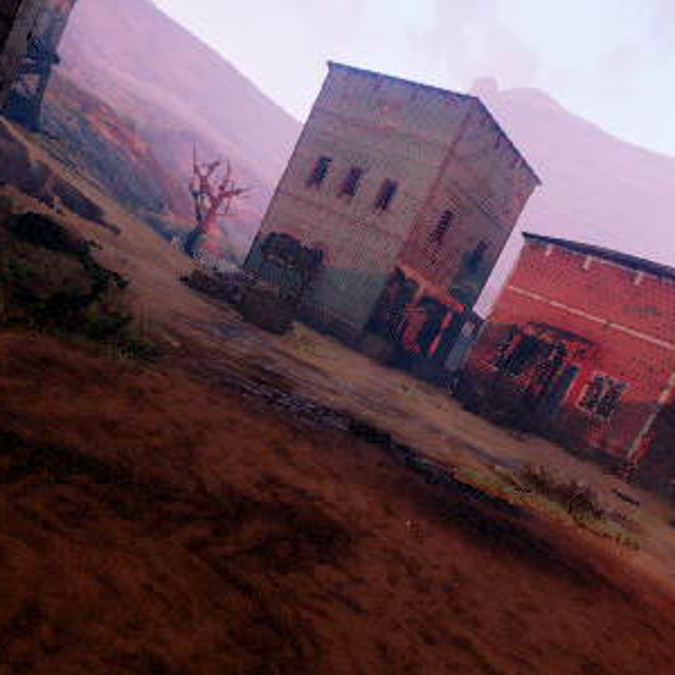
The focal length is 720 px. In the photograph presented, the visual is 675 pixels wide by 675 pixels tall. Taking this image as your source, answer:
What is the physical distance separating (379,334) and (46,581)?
2901 centimetres

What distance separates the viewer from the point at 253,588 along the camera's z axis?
330 centimetres

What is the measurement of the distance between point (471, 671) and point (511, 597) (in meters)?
1.79

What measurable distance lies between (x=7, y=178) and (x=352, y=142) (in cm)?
1617

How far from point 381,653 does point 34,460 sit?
6.64 feet

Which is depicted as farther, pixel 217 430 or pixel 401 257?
pixel 401 257

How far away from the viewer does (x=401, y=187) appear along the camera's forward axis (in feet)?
105

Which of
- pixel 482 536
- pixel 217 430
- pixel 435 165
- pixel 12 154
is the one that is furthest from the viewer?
pixel 435 165

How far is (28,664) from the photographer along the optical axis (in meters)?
2.07

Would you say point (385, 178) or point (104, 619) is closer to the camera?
point (104, 619)

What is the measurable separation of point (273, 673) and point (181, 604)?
1.65 ft

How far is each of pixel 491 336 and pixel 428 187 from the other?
22.3ft

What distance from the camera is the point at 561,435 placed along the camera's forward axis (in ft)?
86.1

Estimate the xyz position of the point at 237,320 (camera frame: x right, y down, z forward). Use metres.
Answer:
(-2.42, -0.32, 17.56)

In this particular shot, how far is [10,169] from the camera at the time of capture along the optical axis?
73.9ft

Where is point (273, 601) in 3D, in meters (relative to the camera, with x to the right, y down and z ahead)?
(-0.30, 1.24, 3.22)

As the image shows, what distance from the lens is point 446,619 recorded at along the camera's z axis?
13.4 feet

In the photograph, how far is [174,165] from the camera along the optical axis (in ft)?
243

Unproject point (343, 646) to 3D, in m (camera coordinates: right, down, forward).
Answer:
(0.02, 1.43, 3.14)

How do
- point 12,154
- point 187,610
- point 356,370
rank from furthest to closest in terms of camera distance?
point 12,154
point 356,370
point 187,610

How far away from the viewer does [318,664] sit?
2.89 metres

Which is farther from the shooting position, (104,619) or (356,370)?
(356,370)

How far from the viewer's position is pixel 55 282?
372 inches
